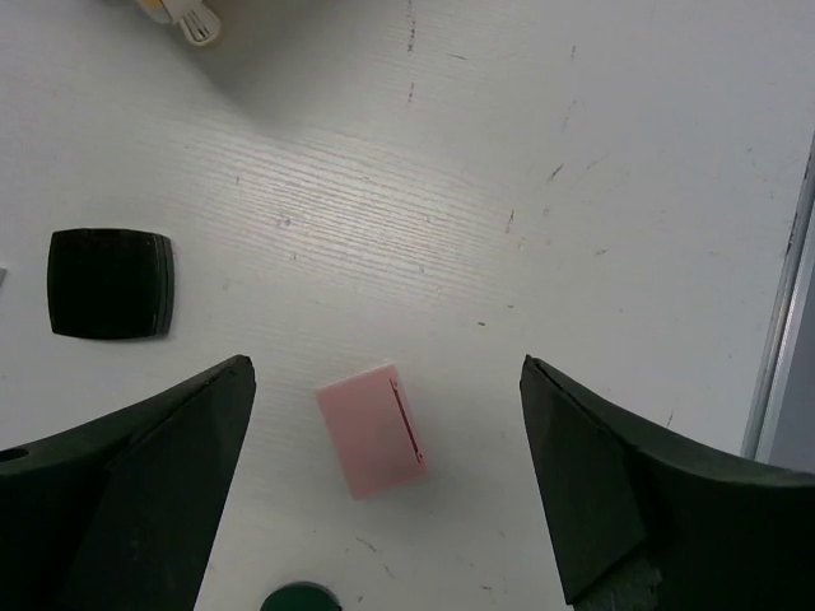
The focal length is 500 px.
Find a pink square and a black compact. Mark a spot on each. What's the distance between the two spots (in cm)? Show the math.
Pink square: pixel (363, 407), depth ≈ 32.1 cm
Black compact: pixel (111, 283), depth ≈ 29.6 cm
Gap in the image plane ≈ 16.9 cm
Depth gap = 32.1 - 29.6 = 2.5 cm
Straight-line distance = sqrt(gap in the image plane^2 + depth gap^2) = sqrt(16.9^2 + 2.5^2) = 17.1 cm
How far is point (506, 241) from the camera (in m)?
0.326
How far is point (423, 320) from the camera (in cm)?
32.4
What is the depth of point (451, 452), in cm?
32.7
